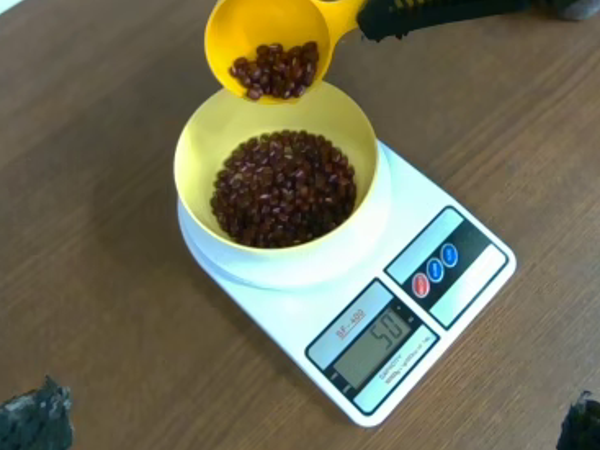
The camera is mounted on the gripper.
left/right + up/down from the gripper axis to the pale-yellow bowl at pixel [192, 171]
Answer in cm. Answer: Left: 8.0 cm and down: 3.5 cm.
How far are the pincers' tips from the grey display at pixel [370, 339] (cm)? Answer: Around 23.9 cm.
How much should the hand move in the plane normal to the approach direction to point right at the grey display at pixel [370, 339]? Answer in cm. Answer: Right: 3.0 cm and down: 13.0 cm.
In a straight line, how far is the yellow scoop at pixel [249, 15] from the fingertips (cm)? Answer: Around 23.0 cm.
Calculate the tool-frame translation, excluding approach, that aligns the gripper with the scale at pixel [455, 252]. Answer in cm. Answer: Right: 8.8 cm and down: 9.2 cm.
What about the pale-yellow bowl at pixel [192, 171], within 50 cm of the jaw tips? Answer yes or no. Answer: Yes.
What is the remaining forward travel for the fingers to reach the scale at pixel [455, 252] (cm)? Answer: Around 24.1 cm.
